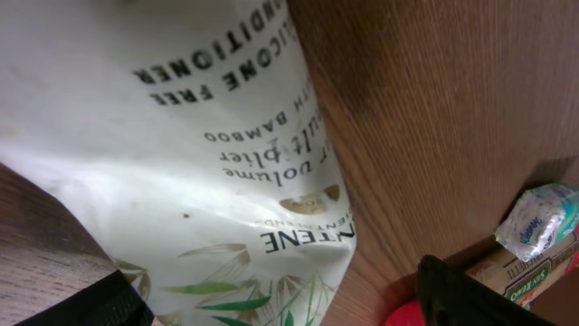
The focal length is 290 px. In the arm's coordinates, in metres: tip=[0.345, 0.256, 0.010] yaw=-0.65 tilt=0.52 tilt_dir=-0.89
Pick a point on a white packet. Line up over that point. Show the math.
White packet: pixel (539, 223)
Going straight down, the gripper lands at: (258, 227)
Error right in the picture ≈ 0.215 m
Error up in the picture ≈ -0.071 m
Picture right, in the arm's axes = (cos(yaw), sin(yaw)) = (cos(-0.65), sin(-0.65)) = (0.796, -0.605)
Picture up, in the arm's axes = (-sin(yaw), cos(yaw)) = (0.605, 0.796)
Move = error right × picture right + error up × picture up = 0.215 × (0.796, -0.605) + (-0.071) × (0.605, 0.796) = (0.128, -0.187) m
New position = tip + move = (0.345, 0.256) + (0.128, -0.187) = (0.473, 0.069) m
Length of the move = √(0.128² + (-0.187)²) = 0.227 m
Already lined up (within 0.02 m)? 0.227 ≥ 0.02, so no
